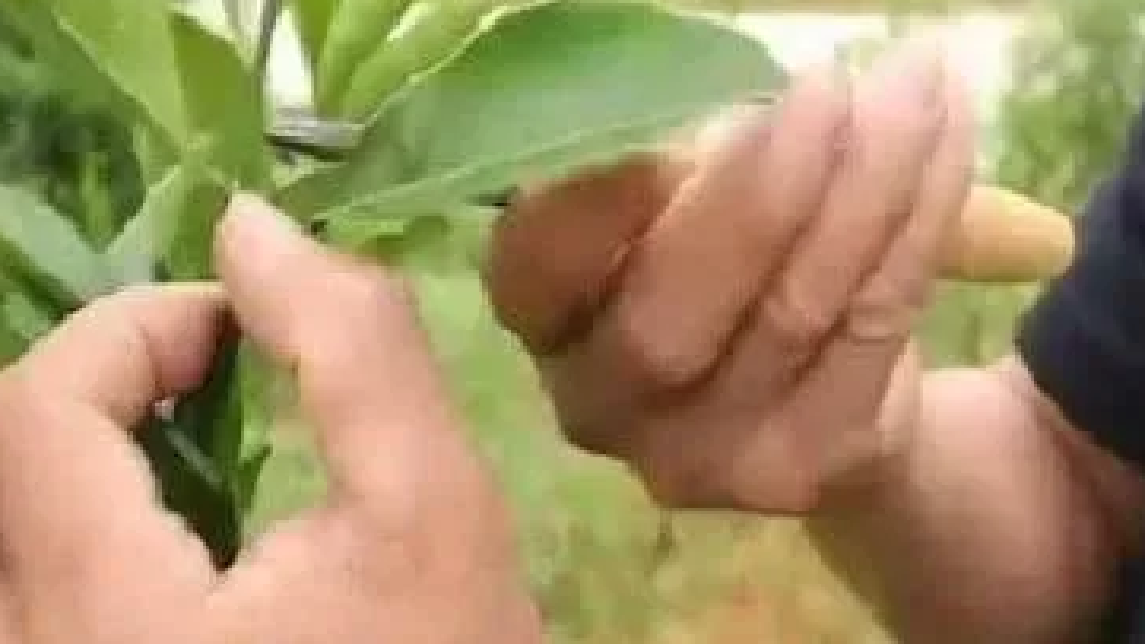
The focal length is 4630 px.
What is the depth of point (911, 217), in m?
0.916
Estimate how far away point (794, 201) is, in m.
0.905
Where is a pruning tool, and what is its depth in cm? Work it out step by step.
Pixel: (965, 255)
Endpoints: (268, 134), (1073, 249)
Apparent span = √((1073 − 268)² + (249 − 134)²) = 813 px
Actual span ≈ 17.4 cm
Distance from the camera = focal length × actual span ÷ apparent span = 4630 × 17.4 ÷ 813 = 99.1 cm
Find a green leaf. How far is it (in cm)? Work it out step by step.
Pixel: (537, 109)
Endpoints: (283, 198), (753, 39)
Apparent span = √((753 − 283)² + (198 − 39)²) = 496 px
Actual span ≈ 9.0 cm
Distance from the camera = focal length × actual span ÷ apparent span = 4630 × 9.0 ÷ 496 = 84.0 cm
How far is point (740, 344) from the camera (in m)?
0.943
